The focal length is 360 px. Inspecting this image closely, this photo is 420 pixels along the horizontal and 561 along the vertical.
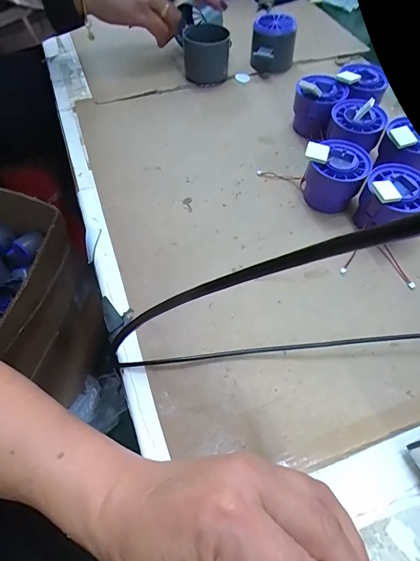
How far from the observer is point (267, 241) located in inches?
13.60

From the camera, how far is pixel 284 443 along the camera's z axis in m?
0.247

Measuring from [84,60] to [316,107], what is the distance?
332mm

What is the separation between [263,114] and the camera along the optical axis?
45.0 centimetres

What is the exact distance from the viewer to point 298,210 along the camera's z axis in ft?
1.218

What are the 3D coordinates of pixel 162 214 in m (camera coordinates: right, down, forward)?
(-0.047, -0.066, 0.362)

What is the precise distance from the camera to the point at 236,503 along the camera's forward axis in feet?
0.515

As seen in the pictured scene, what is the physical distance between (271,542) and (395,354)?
18.8cm

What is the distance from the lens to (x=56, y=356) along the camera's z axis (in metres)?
0.936

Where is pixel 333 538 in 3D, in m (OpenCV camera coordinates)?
(0.054, 0.113, 0.159)

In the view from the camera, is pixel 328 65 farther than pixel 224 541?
Yes

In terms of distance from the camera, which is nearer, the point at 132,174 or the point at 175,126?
the point at 132,174

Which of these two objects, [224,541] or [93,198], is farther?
[93,198]

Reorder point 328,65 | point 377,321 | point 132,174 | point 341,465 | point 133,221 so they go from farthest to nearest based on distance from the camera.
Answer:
point 328,65 > point 132,174 > point 133,221 > point 377,321 > point 341,465

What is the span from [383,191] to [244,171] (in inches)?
5.94

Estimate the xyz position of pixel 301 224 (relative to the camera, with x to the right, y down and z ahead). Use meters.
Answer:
(0.091, -0.056, 0.361)

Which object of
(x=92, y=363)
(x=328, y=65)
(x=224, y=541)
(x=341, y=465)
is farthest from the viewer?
(x=92, y=363)

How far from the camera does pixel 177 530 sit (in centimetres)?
15.7

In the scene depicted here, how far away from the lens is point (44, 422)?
0.735ft

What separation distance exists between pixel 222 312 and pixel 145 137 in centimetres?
24.9

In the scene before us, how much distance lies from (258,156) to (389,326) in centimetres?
22.8

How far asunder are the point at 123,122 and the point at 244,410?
366 mm

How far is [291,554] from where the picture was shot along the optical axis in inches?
5.85
